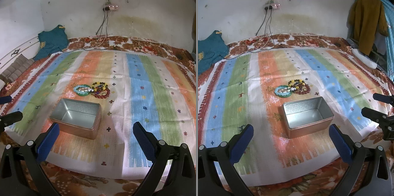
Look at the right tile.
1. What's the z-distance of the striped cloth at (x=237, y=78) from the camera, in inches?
It's 17.0 inches away.
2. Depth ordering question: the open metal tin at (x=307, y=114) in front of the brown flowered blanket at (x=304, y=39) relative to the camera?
yes
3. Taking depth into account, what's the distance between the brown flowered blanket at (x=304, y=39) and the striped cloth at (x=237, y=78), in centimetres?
About 86.6 centimetres, straight-line.
